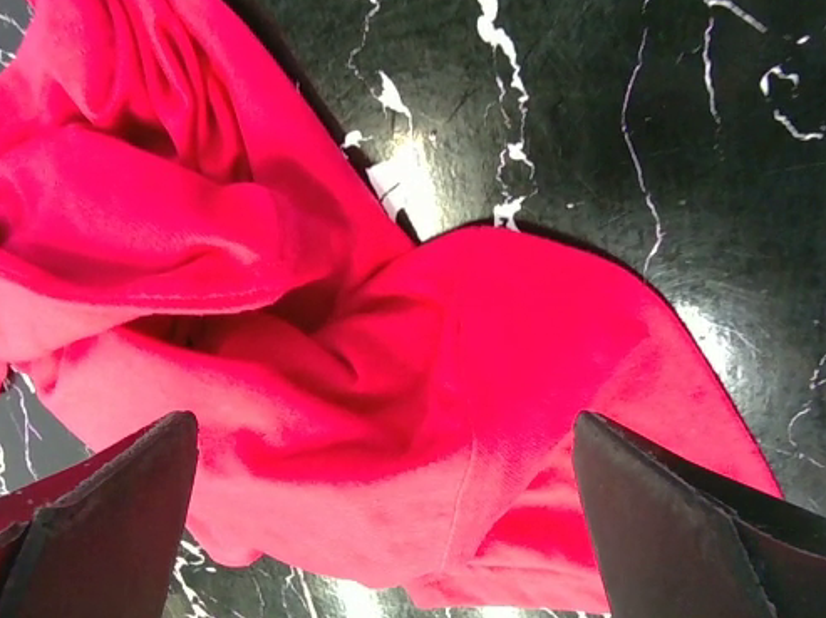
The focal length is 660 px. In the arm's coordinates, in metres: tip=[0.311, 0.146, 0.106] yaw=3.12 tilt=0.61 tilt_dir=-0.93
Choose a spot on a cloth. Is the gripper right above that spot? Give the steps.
Cloth: pixel (158, 242)
Spot straight below the gripper: (463, 331)
Offset right in the image ~ -0.092 m
Offset up in the image ~ 0.025 m
Image right, in the arm's axes = (cos(yaw), sin(yaw)) = (cos(3.12), sin(3.12)) = (-1.000, 0.022)
Image up, in the arm's axes = (-sin(yaw), cos(yaw)) = (-0.022, -1.000)
Move = offset right * image right + offset up * image up = -0.092 * (-1.000, 0.022) + 0.025 * (-0.022, -1.000) = (0.091, -0.027) m
Target = tip + move = (0.311, 0.146) + (0.091, -0.027) = (0.402, 0.119) m
Distance to move = sqrt(0.091**2 + (-0.027)**2) = 0.095 m
Lined up (within 0.02 m)? 0.095 >= 0.02, so no
